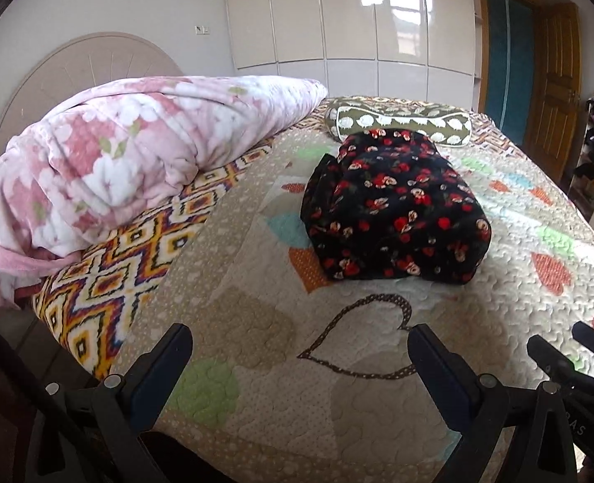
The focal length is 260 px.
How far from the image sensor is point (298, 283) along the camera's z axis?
0.305 metres

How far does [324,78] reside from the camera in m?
1.872

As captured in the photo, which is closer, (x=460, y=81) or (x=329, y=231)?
(x=329, y=231)

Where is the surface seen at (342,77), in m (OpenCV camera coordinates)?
(0.381, -1.406, 1.836)

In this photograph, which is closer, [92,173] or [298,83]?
[92,173]

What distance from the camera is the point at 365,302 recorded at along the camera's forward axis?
274mm

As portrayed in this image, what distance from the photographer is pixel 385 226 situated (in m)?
0.255

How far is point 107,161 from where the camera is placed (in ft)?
1.239

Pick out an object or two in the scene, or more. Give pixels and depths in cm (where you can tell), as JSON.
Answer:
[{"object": "headboard", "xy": [75, 69]}, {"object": "rolled pink floral blanket", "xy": [129, 160], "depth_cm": 40.7}, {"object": "green patterned pillow", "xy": [402, 121], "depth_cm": 58.6}, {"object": "quilted bed cover", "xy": [261, 347], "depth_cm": 23.8}, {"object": "wooden door", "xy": [551, 69]}]

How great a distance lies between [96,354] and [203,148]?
1.511ft

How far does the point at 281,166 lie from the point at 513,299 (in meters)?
0.527

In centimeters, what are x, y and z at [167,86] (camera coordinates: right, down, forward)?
(-27.3, -33.0, 41.7)

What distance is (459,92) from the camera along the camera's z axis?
63.44 inches

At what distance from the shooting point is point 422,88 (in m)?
1.720

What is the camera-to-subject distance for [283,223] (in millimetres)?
400

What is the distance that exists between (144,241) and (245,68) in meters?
2.209

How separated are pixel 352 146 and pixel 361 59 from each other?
6.406ft

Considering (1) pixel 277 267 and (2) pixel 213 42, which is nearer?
(1) pixel 277 267
